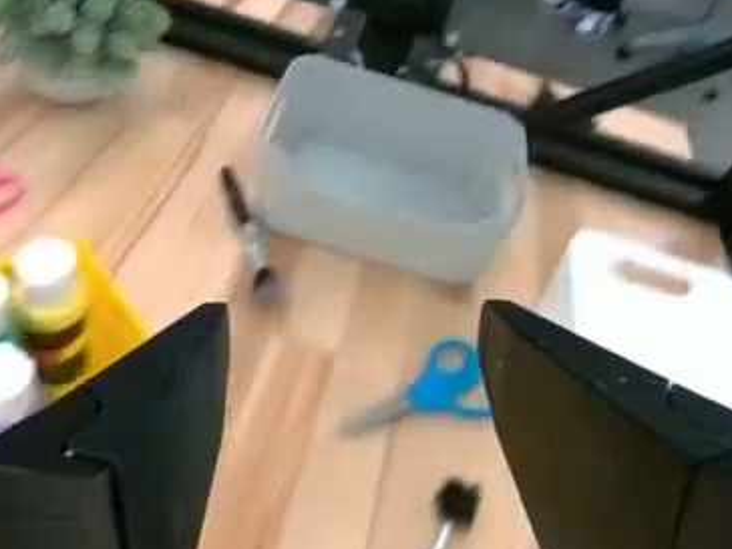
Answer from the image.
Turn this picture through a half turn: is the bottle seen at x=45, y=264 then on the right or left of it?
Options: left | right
right
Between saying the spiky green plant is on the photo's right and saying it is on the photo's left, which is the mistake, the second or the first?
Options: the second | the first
the first
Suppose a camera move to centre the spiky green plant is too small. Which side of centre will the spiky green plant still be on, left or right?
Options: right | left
left
